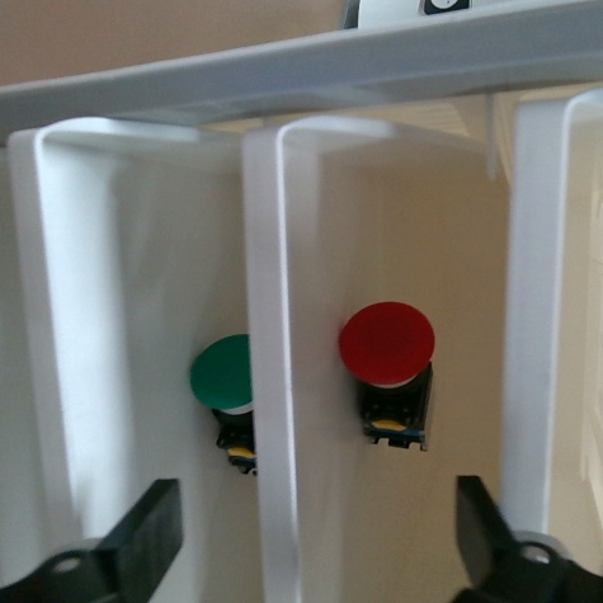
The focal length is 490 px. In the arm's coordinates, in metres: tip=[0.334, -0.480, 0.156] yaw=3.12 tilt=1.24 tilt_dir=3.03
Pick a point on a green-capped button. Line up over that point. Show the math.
Green-capped button: pixel (220, 371)
Spot straight below the gripper: (312, 488)
Offset right in the picture: about 0.035 m, after correcting for the viewing angle (in raw pixels, the point is left of the landing spot)
Offset up in the picture: about 0.025 m
Picture right, in the arm's axes = (cos(yaw), sin(yaw)) = (cos(3.12), sin(3.12)) = (-1.000, 0.022)
Picture up, in the arm's axes = (-sin(yaw), cos(yaw)) = (-0.022, -1.000)
Move = offset right * picture right + offset up * picture up = 0.035 * (-1.000, 0.022) + 0.025 * (-0.022, -1.000) = (-0.036, -0.024) m
Goal = tip + move = (0.334, -0.480) + (-0.036, -0.024) = (0.298, -0.504) m
Distance to move = sqrt((-0.036)^2 + (-0.024)^2) = 0.043 m
Lined up before the move (within 0.02 m)? 0.043 >= 0.02, so no
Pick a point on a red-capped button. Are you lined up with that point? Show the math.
Red-capped button: pixel (387, 339)
Spot straight below the gripper: (312, 488)
Offset right in the picture: about 0.045 m
Offset up in the picture: about 0.042 m
Picture right, in the arm's axes = (cos(yaw), sin(yaw)) = (cos(3.12), sin(3.12)) = (-1.000, 0.022)
Picture up, in the arm's axes = (-sin(yaw), cos(yaw)) = (-0.022, -1.000)
Move = offset right * picture right + offset up * picture up = 0.045 * (-1.000, 0.022) + 0.042 * (-0.022, -1.000) = (-0.046, -0.041) m
Goal = tip + move = (0.334, -0.480) + (-0.046, -0.041) = (0.288, -0.521) m
Distance to move = sqrt((-0.046)^2 + (-0.041)^2) = 0.062 m
Lined up (within 0.02 m)? 0.062 >= 0.02, so no
